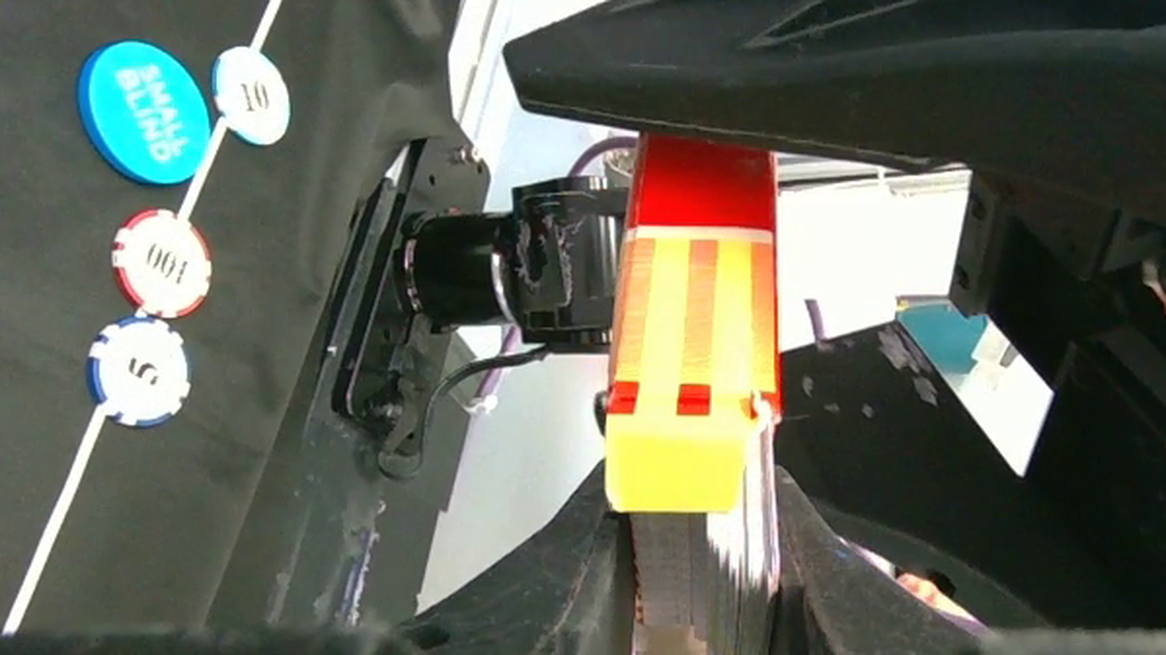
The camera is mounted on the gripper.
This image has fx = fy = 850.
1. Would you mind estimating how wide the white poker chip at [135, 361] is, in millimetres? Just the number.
35
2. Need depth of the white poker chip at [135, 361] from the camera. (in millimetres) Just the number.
302
